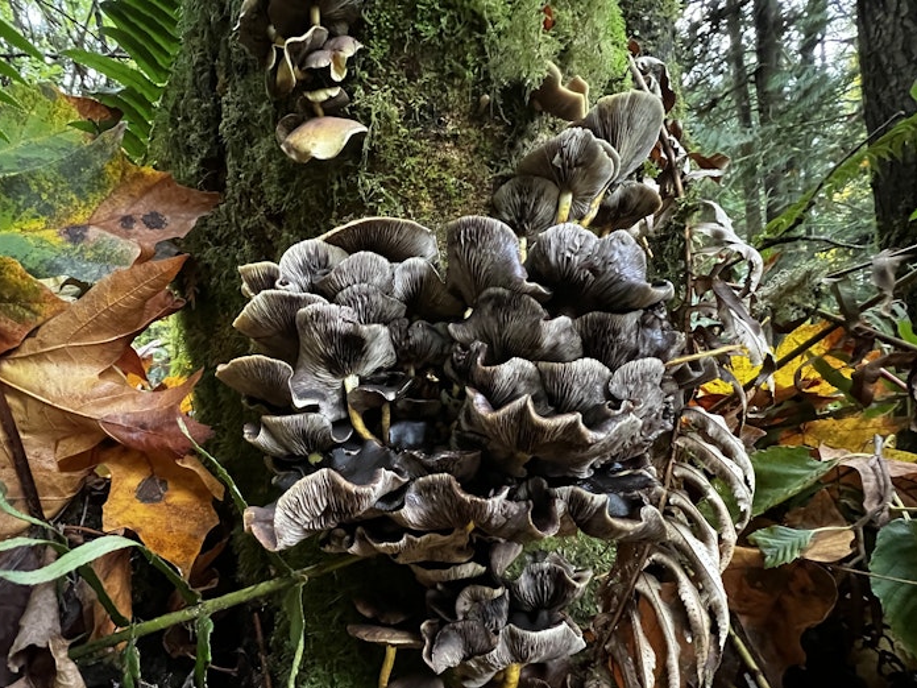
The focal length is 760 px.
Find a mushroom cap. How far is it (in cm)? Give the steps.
Pixel: (385, 239)
Endpoints: (322, 235), (436, 245)
Size in pixels = √((436 - 322)² + (245 - 235)²) = 114 px
Real size ≈ 5.0 cm
Depth = focal length · real size / size in pixels = 760 · 5.0 / 114 = 33.3 cm
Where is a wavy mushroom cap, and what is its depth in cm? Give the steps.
Pixel: (517, 330)
Endpoints: (449, 324), (579, 342)
Size in pixels = √((579 - 449)² + (342 - 324)²) = 131 px
Real size ≈ 5.2 cm
Depth = focal length · real size / size in pixels = 760 · 5.2 / 131 = 30.2 cm
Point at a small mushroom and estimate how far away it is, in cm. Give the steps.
Pixel: (316, 137)
Endpoints: (279, 143), (366, 129)
Size in pixels = √((366 - 279)² + (143 - 129)²) = 88 px
Real size ≈ 4.1 cm
Depth = focal length · real size / size in pixels = 760 · 4.1 / 88 = 35.4 cm
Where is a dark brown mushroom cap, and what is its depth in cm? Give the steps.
Pixel: (548, 434)
Endpoints: (460, 419), (629, 446)
Size in pixels = √((629 - 460)² + (446 - 419)²) = 171 px
Real size ≈ 6.5 cm
Depth = focal length · real size / size in pixels = 760 · 6.5 / 171 = 28.9 cm
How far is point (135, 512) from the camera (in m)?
0.37
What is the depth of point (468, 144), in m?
0.38
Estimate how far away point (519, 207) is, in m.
0.36
